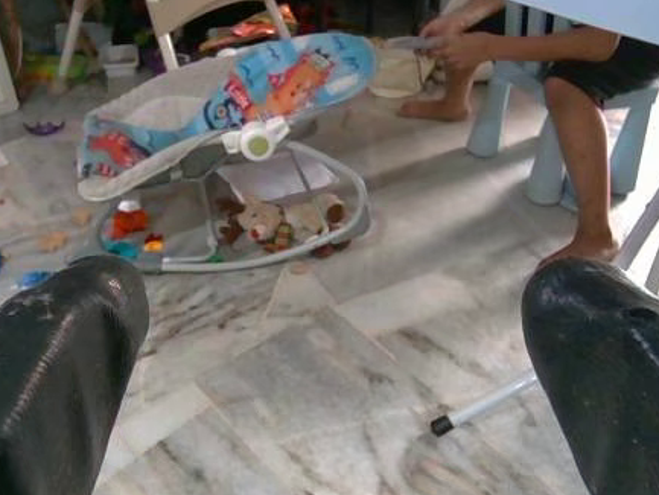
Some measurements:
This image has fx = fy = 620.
Give the 3D distance separating the spot at pixel column 271, row 306 and the spot at pixel column 180, row 380. (in meters) -> 0.24 m.
How much distance separates the camera from the person at column 565, row 89? (in meters) -> 1.31 m.
Can you tell how far the spot at pixel column 201, row 90 is from the camera? (in meters) -> 1.43 m.
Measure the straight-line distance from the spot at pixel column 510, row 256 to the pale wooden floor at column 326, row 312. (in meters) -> Not in view.
